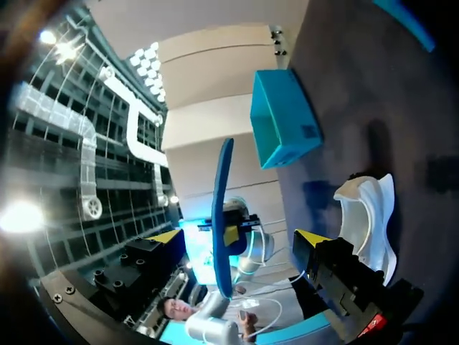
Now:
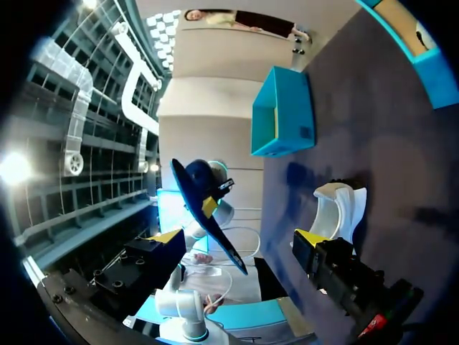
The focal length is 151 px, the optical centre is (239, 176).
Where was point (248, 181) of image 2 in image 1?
[267, 195]
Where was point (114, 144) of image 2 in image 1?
[129, 184]
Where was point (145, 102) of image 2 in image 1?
[150, 139]
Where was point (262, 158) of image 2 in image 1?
[274, 170]
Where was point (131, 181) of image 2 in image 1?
[154, 216]
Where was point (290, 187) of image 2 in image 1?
[310, 195]
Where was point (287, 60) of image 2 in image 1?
[272, 64]
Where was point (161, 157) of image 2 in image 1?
[175, 188]
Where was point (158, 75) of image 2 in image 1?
[157, 110]
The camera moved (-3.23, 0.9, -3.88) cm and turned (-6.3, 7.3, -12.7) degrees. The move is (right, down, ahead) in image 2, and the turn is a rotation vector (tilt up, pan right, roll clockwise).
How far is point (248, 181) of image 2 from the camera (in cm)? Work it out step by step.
Same point in image 1: (267, 195)
Lens distortion: small
Corrected for the turn = (267, 195) rotated by (6.3, -7.3, 12.7) degrees = (245, 182)
Disparity in x = 245 - 248 = -3 px, too small to triangulate
Depth ≈ 213.7 cm
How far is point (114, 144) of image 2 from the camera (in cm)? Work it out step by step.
Same point in image 1: (129, 184)
Lens distortion: too large to triangulate
Depth ≈ 386.4 cm
